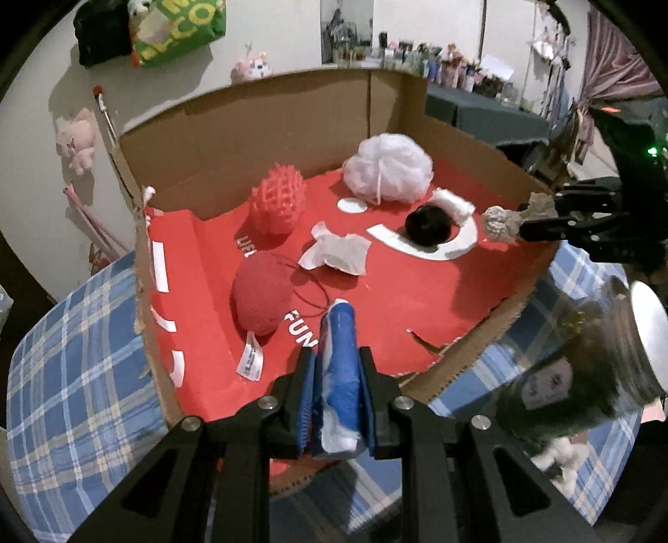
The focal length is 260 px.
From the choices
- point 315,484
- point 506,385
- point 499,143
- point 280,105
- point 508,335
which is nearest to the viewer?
point 315,484

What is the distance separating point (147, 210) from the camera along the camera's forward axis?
0.630ft

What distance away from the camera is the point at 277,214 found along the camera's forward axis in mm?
198

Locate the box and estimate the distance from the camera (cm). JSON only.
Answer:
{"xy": [259, 138], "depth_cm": 22.6}

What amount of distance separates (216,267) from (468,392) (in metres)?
0.225

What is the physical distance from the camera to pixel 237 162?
23.3 centimetres

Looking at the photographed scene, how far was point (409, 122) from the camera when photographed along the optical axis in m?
0.299

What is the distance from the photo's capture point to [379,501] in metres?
0.113

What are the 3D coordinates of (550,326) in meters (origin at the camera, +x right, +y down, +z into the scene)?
(0.204, 0.034, 0.176)

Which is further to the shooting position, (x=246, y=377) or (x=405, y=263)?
(x=405, y=263)

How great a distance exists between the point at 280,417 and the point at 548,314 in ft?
0.822

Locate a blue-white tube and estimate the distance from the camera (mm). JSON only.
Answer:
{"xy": [340, 354], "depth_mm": 105}

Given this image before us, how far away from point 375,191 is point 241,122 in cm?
15.5

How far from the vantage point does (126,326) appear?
18.0 cm

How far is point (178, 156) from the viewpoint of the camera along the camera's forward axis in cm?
18.8

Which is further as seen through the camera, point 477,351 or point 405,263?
point 405,263

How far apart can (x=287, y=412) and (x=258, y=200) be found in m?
0.170

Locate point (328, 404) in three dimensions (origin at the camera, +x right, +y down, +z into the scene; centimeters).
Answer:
(-0.2, 4.2, 8.8)

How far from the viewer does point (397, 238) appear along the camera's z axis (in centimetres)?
23.1
